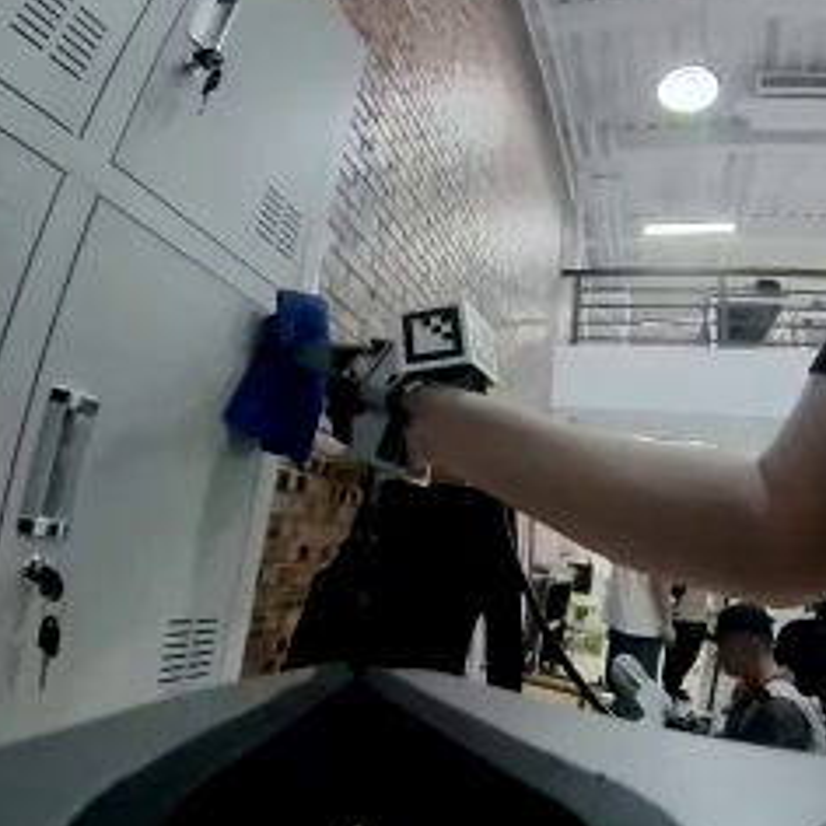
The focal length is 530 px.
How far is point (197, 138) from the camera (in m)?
0.45
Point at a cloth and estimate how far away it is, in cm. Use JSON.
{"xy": [278, 379], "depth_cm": 53.9}
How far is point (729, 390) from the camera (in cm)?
472.6
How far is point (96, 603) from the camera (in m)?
0.38
